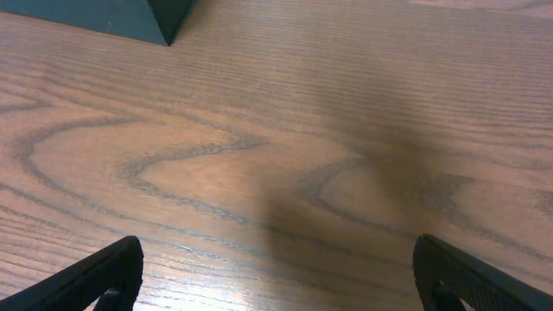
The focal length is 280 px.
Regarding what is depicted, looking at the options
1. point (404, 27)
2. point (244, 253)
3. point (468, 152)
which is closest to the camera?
point (244, 253)

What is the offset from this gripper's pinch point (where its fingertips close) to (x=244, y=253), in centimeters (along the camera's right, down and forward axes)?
(-2.0, 3.4, 9.8)

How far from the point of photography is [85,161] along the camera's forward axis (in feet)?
0.73

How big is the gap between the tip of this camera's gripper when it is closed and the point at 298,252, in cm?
10.4

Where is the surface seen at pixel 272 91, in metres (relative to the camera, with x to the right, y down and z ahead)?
(-0.001, -0.054, 0.242)

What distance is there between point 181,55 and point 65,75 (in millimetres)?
107

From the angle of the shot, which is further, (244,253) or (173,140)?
(173,140)

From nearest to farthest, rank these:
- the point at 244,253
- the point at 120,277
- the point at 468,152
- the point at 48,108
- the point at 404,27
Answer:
the point at 120,277
the point at 244,253
the point at 468,152
the point at 48,108
the point at 404,27

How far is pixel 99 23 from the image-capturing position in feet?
0.85

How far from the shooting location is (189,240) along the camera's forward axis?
0.647ft

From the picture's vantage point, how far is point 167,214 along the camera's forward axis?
0.20m

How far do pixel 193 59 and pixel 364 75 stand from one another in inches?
6.10

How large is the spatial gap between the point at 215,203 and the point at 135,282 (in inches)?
4.48

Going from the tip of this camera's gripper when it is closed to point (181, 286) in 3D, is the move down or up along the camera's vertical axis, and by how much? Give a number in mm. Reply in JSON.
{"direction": "down", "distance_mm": 54}

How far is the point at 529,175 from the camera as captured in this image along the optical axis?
0.21 m

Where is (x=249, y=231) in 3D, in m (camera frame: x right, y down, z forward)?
(-0.017, 0.055, 0.199)

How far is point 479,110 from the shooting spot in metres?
0.23

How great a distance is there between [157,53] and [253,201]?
0.553 feet

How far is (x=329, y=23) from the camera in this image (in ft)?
0.88

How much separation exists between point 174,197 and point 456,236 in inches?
8.02

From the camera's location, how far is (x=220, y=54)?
0.26 meters

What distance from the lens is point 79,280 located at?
0.227 feet

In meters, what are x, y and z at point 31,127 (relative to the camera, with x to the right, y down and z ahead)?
(-0.204, -0.023, 0.234)

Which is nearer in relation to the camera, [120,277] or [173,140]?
[120,277]

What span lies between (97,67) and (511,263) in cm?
36.3

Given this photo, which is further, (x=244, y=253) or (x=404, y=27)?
(x=404, y=27)

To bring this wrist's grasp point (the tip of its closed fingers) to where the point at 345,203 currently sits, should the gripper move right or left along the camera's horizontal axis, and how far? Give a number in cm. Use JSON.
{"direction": "right", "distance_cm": 5.2}
